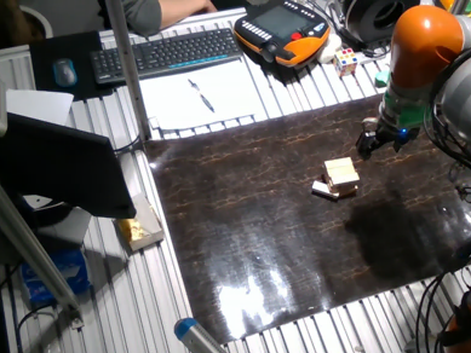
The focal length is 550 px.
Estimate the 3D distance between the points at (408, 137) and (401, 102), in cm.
21.1
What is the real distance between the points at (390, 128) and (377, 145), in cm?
7.4
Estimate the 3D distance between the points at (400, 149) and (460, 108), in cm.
47.5
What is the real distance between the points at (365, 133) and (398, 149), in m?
0.144
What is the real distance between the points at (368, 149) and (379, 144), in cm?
3.0
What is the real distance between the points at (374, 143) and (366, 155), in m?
0.047
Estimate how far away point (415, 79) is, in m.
1.014
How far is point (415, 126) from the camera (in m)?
1.261
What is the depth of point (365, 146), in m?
1.256
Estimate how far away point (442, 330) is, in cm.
100.2
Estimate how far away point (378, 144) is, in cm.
126.1
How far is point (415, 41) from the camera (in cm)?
95.2
